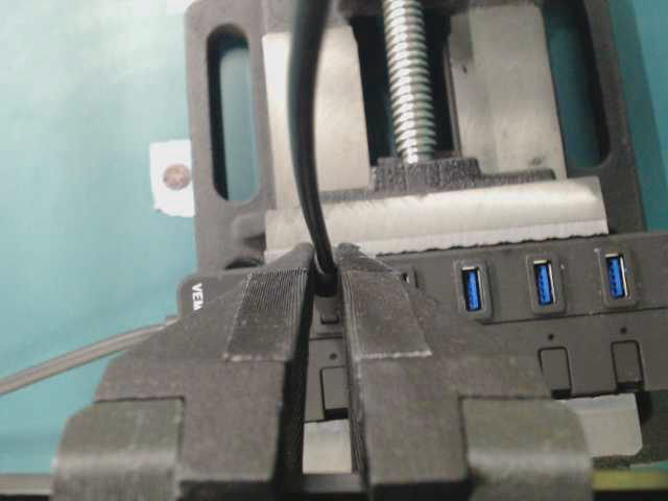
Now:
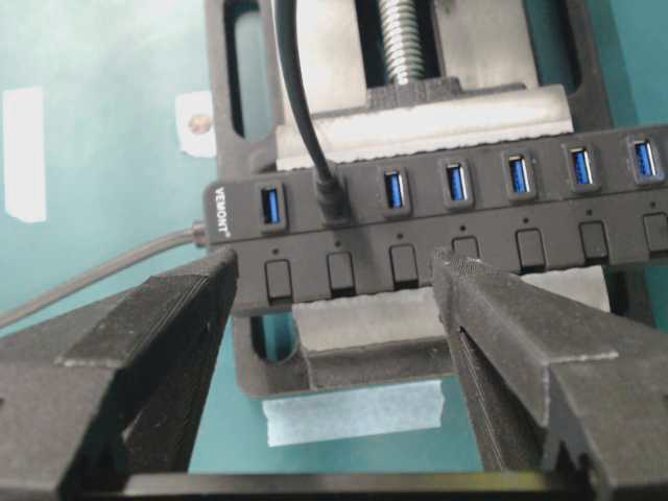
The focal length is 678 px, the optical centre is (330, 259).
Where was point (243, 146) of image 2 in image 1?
[226, 210]
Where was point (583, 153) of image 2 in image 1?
[619, 260]
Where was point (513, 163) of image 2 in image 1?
[538, 267]
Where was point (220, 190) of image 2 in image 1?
[198, 286]
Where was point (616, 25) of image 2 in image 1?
[648, 85]
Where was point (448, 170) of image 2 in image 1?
[463, 273]
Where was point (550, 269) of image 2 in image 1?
[577, 396]
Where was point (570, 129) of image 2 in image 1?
[604, 231]
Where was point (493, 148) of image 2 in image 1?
[516, 249]
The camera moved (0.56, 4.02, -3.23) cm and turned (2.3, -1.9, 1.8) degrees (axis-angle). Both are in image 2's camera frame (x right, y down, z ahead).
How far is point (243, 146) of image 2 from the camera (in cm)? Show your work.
Match in image 1: (226, 210)
Lens distortion: small
Without the rotation = (226, 210) rotated by (-2.3, 1.9, -1.8) degrees = (248, 240)
Disparity in y = 240 - 146 = 94 px
Pixels from centre = 240 - 259 = -19 px
Depth = (focal length * move down - pixels from centre * move ahead) / disparity = (678 * 4.02 - (-19) * (-3.23)) / 94 = (2725.56 - 61.37) / 94 = 2664.19 / 94 = 28.3 cm
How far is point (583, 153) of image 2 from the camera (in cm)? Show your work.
Match in image 1: (619, 260)
Lens distortion: small
Without the rotation = (619, 260) rotated by (-2.3, 1.9, -1.8) degrees = (646, 278)
Disparity in y = 278 - 153 = 125 px
Pixels from centre = 278 - 259 = 19 px
Depth = (focal length * move down - pixels from centre * move ahead) / disparity = (678 * 4.02 - 19 * (-3.23)) / 125 = (2725.56 - (-61.37)) / 125 = 2786.93 / 125 = 22.3 cm
